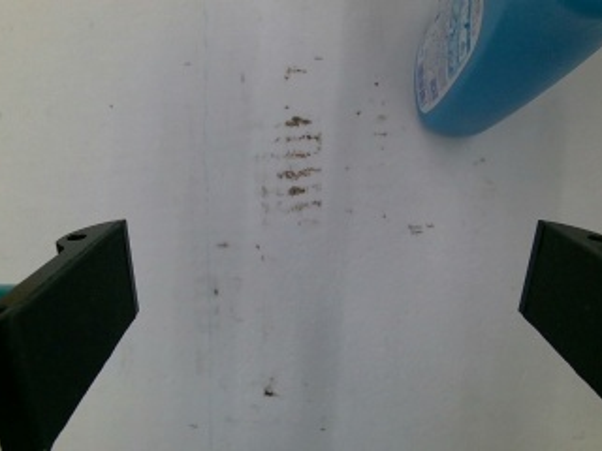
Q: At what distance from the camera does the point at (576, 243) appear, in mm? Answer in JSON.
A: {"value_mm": 85}
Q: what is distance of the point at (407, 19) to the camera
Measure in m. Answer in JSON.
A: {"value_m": 0.262}
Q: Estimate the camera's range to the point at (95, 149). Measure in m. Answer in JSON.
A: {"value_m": 0.277}
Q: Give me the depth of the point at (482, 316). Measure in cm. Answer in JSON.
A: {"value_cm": 26.1}
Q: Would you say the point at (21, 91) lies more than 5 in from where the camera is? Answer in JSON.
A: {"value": true}
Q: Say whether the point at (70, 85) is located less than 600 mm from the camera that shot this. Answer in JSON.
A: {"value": true}
